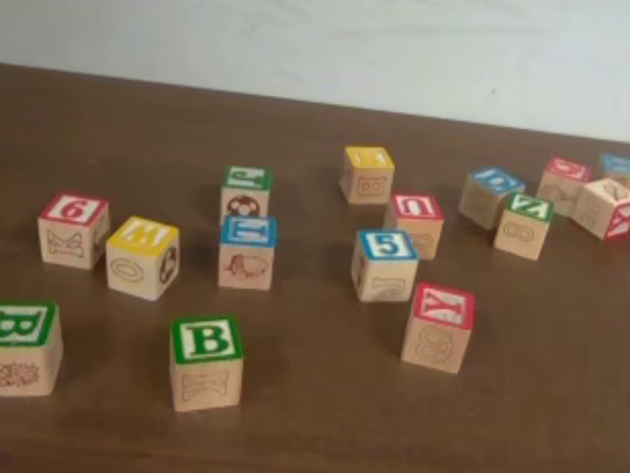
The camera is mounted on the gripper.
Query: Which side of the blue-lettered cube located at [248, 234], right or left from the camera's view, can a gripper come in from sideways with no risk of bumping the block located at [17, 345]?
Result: Right
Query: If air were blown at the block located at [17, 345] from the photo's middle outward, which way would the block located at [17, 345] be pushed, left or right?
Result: Left
